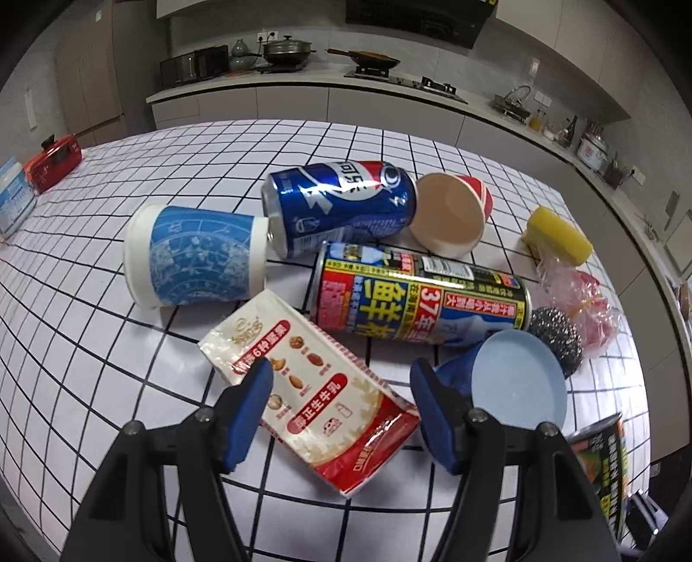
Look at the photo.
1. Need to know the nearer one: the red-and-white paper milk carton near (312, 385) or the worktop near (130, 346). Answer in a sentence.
Between the red-and-white paper milk carton near (312, 385) and the worktop near (130, 346), the lens is nearest to the red-and-white paper milk carton.
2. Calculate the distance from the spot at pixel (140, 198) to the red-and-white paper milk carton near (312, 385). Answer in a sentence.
The vector from the spot at pixel (140, 198) to the red-and-white paper milk carton near (312, 385) has a length of 12.4 inches.
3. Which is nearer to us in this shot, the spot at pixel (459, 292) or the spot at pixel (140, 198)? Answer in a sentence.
Between the spot at pixel (459, 292) and the spot at pixel (140, 198), the one that comes first in depth is the spot at pixel (459, 292).
